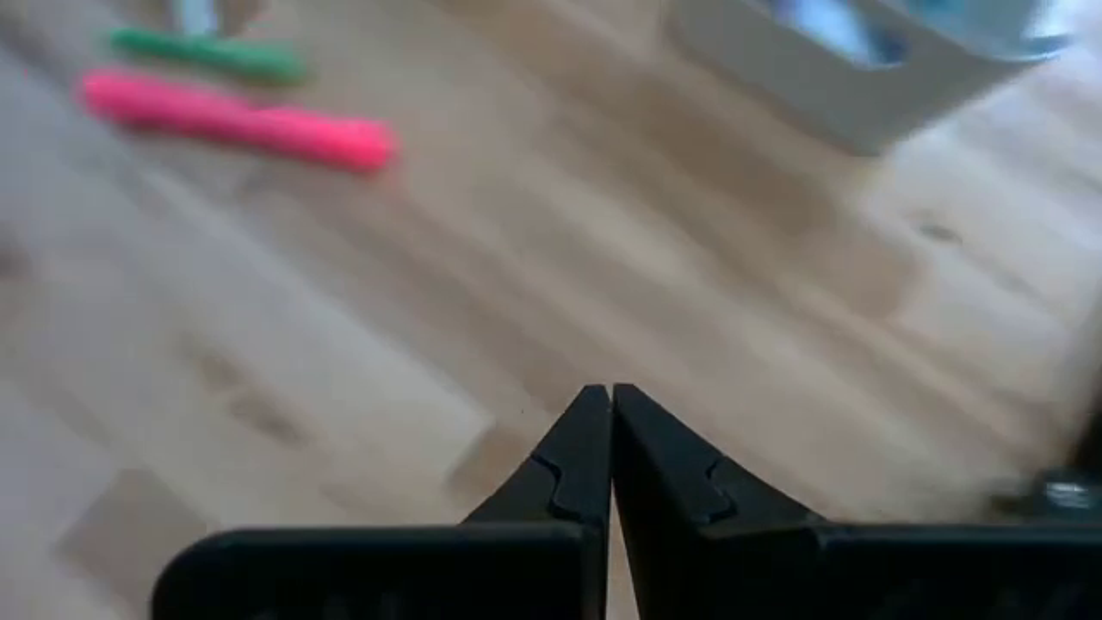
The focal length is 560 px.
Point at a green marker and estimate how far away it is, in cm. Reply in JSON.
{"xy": [269, 62], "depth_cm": 24.5}
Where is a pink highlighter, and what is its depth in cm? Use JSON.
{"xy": [135, 100], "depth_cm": 22.9}
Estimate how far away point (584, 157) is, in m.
0.246
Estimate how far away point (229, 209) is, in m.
0.231
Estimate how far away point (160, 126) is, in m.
0.236
